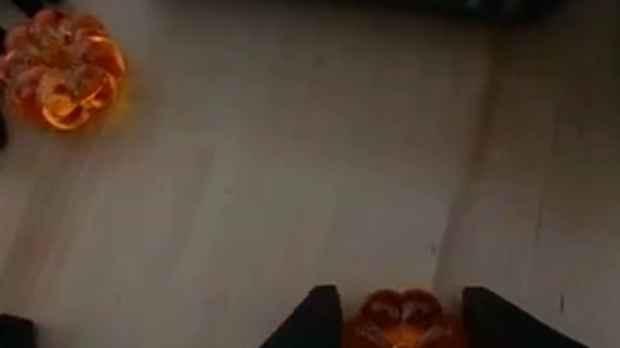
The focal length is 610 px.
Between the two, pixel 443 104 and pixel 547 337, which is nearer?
pixel 547 337

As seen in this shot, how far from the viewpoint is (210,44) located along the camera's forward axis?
0.429 ft

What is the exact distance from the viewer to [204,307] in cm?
11.5

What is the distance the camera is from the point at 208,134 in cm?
12.5

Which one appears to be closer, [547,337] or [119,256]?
[547,337]

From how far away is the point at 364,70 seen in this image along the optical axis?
126 millimetres

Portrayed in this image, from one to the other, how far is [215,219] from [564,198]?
68mm

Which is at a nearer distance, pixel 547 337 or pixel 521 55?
pixel 547 337

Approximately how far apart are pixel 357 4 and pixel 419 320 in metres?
0.07

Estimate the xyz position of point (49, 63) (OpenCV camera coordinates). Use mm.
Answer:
(-49, -21, 123)

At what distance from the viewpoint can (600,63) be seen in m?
0.12

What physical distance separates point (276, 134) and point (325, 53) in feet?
0.07

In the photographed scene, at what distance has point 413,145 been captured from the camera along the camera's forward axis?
4.76 inches

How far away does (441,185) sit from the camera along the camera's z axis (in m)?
0.12

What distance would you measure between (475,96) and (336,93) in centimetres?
2.8

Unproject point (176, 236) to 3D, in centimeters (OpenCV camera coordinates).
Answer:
(-2.5, 1.2, 11.9)

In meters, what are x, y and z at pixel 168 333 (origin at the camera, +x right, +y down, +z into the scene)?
(-0.026, 0.030, 0.114)

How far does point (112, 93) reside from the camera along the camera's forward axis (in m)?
0.12

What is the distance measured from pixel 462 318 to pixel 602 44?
0.07 meters

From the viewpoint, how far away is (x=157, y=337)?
0.373ft

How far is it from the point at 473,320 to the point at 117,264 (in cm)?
6.7
